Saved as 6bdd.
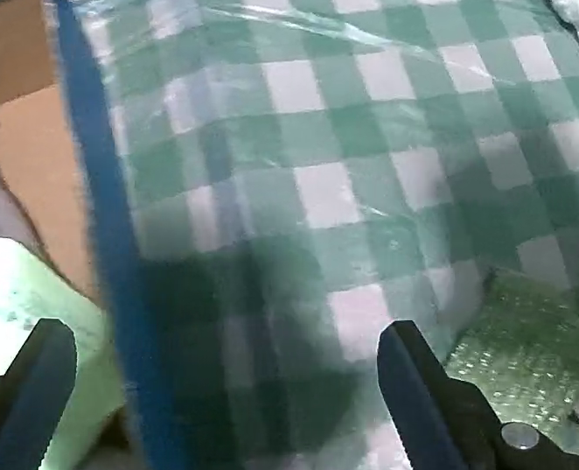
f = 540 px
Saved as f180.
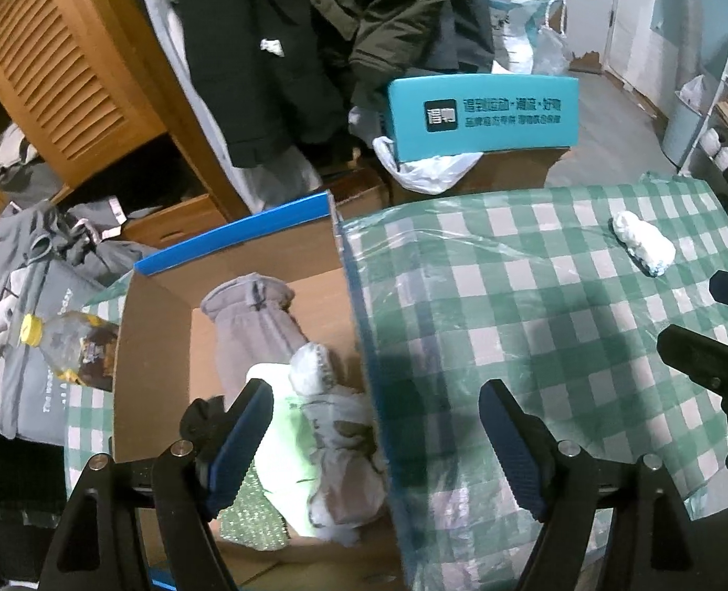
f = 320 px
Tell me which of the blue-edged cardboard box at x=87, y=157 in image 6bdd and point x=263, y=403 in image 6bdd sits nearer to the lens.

The blue-edged cardboard box at x=87, y=157 in image 6bdd is nearer the lens.

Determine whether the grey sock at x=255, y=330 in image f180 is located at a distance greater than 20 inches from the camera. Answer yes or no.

no

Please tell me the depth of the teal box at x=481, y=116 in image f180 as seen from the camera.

16.3 inches or so.

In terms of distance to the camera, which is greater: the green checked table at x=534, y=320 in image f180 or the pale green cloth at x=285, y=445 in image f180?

the green checked table

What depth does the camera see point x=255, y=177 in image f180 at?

Around 25.3 inches.

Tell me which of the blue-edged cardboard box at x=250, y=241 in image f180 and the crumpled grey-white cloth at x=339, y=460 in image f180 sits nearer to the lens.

It looks like the crumpled grey-white cloth is nearer.

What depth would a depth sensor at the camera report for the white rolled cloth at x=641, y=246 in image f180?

The camera is 10.5 inches from the white rolled cloth at x=641, y=246 in image f180.

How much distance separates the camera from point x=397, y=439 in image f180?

About 9.9 inches from the camera.

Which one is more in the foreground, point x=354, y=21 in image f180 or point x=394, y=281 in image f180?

The closer one is point x=394, y=281 in image f180.

